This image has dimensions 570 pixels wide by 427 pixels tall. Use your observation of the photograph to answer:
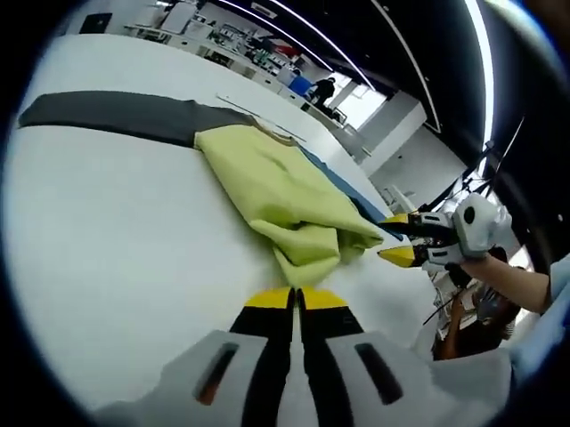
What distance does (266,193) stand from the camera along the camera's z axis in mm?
180

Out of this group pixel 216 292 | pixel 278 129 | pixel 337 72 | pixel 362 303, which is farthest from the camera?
pixel 337 72

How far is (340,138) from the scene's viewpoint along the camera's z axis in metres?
2.751

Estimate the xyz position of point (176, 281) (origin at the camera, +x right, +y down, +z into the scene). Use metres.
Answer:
(-0.075, 0.047, 0.097)

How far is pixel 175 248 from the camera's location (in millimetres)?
111

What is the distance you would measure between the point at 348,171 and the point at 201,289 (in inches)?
24.38

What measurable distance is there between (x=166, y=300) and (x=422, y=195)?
5.132 meters

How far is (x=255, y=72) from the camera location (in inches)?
69.08

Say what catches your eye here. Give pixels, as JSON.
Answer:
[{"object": "white bench", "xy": [107, 222]}]

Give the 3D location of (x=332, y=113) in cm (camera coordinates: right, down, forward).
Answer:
(60.7, -150.9, 264.7)

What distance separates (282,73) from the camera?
2.335 m

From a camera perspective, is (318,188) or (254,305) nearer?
(254,305)

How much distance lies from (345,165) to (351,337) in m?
0.664

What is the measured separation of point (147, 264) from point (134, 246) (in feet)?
0.051

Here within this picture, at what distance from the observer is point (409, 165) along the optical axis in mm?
4302

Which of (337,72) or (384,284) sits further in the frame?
(337,72)

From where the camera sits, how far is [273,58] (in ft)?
14.970

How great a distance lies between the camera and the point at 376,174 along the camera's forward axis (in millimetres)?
4957
